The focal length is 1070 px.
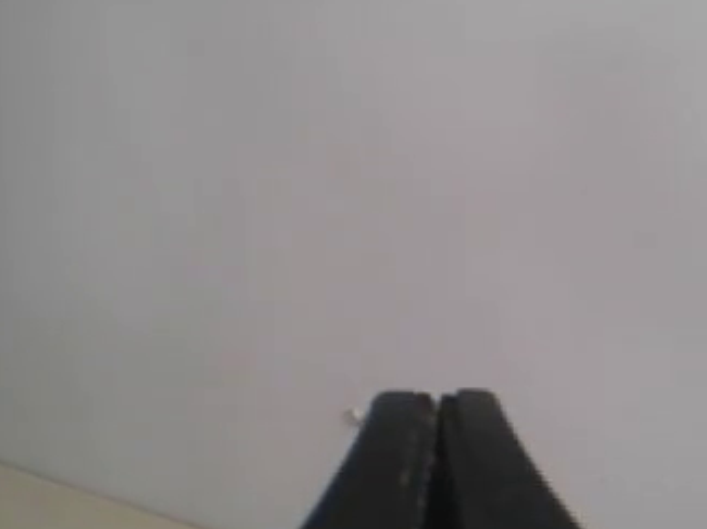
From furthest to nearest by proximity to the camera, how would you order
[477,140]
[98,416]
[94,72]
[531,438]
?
[98,416], [94,72], [531,438], [477,140]

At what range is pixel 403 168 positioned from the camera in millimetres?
650

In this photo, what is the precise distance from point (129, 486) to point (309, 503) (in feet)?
0.568

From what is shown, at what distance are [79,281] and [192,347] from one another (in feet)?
0.343

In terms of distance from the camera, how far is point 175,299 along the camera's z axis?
2.551ft

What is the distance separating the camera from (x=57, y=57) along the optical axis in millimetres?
753

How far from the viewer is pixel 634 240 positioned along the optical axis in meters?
0.594

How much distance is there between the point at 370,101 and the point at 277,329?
0.599ft

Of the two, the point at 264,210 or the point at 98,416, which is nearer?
the point at 264,210

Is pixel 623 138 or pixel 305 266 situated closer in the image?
pixel 623 138

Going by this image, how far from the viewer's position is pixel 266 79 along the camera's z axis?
26.68 inches

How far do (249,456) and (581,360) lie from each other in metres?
0.274

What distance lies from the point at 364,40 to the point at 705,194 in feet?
0.717

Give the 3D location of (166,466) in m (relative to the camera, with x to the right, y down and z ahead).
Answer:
(-0.140, 0.151, 0.841)

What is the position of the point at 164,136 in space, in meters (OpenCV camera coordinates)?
(-0.128, -0.087, 0.731)

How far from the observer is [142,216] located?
0.765 m

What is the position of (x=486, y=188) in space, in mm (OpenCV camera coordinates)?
(78, -45, 628)

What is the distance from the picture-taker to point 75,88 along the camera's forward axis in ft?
2.476

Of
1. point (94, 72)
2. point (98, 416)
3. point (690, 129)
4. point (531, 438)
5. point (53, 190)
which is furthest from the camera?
point (98, 416)

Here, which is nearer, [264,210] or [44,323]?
[264,210]

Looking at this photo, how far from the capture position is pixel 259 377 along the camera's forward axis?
2.503 feet

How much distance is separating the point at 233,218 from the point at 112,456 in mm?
252

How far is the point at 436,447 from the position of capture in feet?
0.335
